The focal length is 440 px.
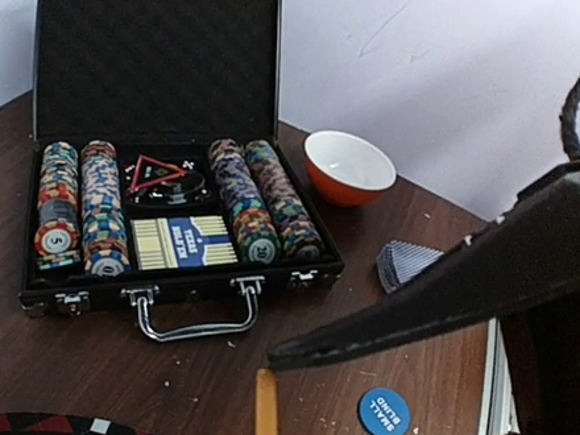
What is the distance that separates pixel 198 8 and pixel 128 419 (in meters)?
0.451

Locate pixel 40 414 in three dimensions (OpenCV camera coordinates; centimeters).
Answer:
(-18.0, 13.9, 26.1)

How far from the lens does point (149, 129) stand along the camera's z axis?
0.493 metres

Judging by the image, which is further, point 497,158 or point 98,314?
point 497,158

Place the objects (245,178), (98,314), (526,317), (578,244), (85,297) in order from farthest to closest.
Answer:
(245,178) > (98,314) > (85,297) > (526,317) > (578,244)

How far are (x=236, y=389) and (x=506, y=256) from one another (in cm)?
29.4

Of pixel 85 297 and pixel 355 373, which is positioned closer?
pixel 85 297

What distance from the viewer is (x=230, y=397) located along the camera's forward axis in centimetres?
32.3

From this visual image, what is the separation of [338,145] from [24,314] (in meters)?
0.414

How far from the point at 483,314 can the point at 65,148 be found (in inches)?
17.66

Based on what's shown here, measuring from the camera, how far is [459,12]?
0.540 metres

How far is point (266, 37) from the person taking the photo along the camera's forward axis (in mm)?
533

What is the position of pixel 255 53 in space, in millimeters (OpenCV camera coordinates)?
(-42, -206, 530)

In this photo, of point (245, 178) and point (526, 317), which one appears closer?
point (526, 317)

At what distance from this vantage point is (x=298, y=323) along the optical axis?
1.302ft

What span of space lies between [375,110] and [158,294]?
0.453 m

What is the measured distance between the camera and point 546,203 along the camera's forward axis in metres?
0.077

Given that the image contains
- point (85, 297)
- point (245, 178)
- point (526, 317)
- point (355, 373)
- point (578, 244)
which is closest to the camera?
point (578, 244)

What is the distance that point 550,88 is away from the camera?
546 millimetres

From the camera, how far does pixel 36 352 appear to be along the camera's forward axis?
29.8cm

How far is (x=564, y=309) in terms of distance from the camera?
0.099m

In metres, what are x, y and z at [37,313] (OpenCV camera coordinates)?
(-0.208, 0.075, 0.317)

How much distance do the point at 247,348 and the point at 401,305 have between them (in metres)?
0.298
